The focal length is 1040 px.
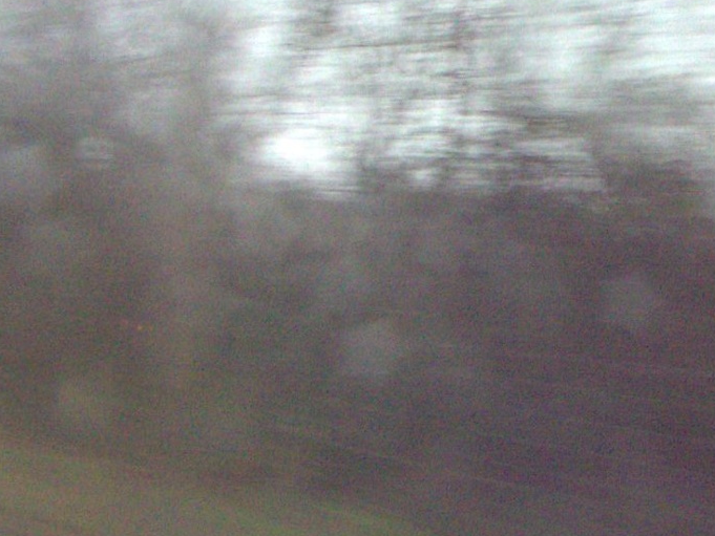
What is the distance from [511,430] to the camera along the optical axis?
9.40m

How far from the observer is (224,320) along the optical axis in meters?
13.6

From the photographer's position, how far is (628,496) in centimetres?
803

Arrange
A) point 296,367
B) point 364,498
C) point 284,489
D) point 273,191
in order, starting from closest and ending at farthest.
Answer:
point 364,498
point 284,489
point 296,367
point 273,191

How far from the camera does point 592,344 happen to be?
9292 mm

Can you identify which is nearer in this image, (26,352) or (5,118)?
(5,118)

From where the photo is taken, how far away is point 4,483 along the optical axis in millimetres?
9964

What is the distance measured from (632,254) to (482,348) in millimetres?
2189

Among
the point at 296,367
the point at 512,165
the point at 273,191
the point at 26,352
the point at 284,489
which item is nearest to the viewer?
the point at 512,165

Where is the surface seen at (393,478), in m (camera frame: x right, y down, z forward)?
(0.35, 1.99, 10.22)

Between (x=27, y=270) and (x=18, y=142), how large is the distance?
199cm

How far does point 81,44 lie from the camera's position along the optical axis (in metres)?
12.8

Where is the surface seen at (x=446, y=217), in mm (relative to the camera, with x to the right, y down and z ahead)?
(824, -435, 9504)

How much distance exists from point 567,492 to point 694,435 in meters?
2.28

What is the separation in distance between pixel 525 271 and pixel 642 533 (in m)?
2.33

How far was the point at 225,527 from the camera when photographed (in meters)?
9.21

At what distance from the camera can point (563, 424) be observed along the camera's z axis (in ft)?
31.7

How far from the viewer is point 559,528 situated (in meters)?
8.08

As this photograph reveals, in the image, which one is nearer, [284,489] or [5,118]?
[284,489]

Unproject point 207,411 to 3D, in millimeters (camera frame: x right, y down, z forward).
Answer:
(-1565, 1504, 11562)

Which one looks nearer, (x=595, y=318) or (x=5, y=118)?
(x=595, y=318)

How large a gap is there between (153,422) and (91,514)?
101 inches

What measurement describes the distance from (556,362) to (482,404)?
45.6 inches
